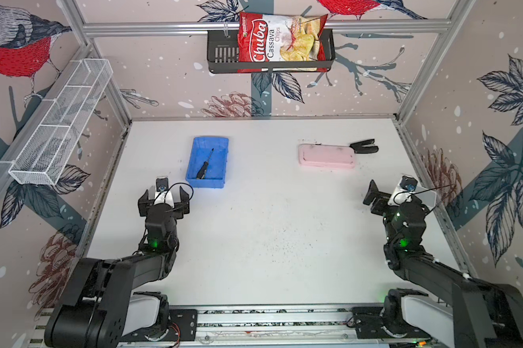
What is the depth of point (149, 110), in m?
1.247
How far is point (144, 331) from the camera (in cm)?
68.8
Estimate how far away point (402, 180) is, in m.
0.750
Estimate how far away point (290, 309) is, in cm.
77.9
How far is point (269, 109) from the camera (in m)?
1.247
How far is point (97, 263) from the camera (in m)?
0.492
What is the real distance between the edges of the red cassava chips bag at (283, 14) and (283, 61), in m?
0.137
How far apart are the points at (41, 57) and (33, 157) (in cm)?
29.0
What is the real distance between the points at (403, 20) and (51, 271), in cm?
131.3
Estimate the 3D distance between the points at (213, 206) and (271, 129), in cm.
44.9
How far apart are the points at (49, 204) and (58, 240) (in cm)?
11.6
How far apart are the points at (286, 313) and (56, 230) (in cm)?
69.7
